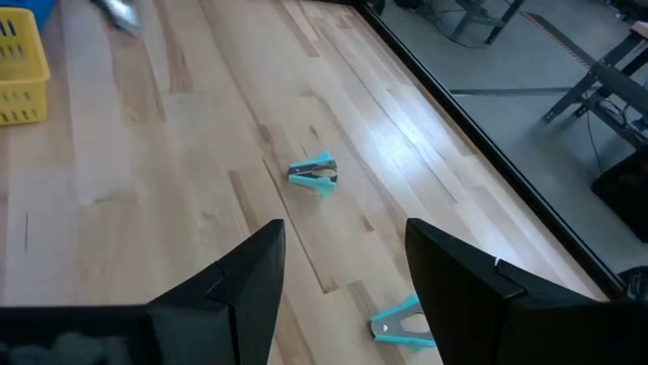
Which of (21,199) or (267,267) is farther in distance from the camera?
(21,199)

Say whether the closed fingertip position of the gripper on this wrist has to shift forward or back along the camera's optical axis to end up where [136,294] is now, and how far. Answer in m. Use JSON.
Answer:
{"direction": "forward", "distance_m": 0.145}

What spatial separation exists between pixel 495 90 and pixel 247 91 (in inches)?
113.66

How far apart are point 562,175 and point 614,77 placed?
836 mm

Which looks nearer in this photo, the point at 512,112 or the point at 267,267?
the point at 267,267

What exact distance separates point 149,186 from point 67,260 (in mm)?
89

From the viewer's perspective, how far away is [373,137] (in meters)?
0.471

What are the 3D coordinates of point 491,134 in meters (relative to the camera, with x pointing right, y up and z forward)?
(1.194, 0.332, 2.320)

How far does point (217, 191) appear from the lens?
1.096 feet

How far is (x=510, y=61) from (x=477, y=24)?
0.544m

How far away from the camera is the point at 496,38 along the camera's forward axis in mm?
3541

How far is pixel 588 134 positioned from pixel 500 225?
3156 millimetres

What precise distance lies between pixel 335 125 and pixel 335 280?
225 mm

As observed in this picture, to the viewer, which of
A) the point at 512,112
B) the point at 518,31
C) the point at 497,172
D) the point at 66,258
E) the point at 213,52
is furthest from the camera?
the point at 518,31

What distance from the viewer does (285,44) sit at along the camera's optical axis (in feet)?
1.796

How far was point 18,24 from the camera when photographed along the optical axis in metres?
0.324

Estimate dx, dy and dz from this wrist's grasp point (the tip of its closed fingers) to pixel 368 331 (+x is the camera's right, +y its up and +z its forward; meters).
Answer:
(0.030, -0.115, 0.185)

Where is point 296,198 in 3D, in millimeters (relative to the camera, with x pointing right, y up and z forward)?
(-28, -18, 360)

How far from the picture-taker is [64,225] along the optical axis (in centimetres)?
26.8

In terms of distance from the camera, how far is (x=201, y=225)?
0.306 meters

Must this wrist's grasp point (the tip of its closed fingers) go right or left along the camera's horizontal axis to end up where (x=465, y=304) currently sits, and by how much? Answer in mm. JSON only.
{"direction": "right", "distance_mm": 21}

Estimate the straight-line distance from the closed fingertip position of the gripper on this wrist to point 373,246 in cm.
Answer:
25.3

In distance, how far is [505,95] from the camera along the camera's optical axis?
2.782m

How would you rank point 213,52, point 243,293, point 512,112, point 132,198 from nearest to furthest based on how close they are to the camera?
1. point 243,293
2. point 132,198
3. point 213,52
4. point 512,112

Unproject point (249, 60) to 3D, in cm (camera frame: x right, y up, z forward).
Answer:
(-10.8, 18.0, 49.0)

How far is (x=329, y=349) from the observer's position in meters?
0.274

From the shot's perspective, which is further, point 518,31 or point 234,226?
point 518,31
